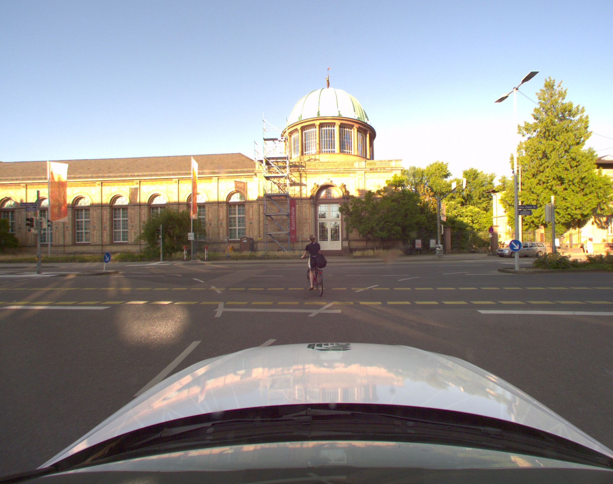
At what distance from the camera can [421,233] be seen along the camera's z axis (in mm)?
31114

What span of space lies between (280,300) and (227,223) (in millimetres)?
26557

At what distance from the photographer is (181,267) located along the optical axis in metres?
20.6

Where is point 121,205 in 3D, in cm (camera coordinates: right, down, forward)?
(-2245, -447, 3408)

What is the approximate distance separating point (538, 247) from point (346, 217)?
18.3 m

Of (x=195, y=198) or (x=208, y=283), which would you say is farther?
(x=195, y=198)

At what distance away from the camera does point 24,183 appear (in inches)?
1397

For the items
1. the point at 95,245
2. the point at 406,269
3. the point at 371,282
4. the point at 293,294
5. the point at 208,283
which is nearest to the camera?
the point at 293,294

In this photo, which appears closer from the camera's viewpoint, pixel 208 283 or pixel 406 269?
pixel 208 283

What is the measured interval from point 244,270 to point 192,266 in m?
7.47

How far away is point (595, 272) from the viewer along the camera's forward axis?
423 inches

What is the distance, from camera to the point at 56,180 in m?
29.1

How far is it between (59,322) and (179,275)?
8.05m

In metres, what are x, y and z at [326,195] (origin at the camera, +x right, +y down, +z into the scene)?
(2.29, -5.24, 29.80)

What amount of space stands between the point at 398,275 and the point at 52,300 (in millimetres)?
12090

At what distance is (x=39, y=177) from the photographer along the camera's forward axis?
35347 millimetres

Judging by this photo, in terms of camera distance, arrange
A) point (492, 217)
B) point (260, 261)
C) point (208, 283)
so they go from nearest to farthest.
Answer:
point (208, 283), point (260, 261), point (492, 217)

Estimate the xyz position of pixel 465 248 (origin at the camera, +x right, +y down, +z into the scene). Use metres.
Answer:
(19.79, 0.76, 31.34)

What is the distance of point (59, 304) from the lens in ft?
25.5

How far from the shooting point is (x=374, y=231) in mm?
24807

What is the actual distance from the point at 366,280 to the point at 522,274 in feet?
22.9

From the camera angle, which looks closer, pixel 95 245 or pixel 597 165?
pixel 597 165

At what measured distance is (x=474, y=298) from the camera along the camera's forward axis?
674 cm
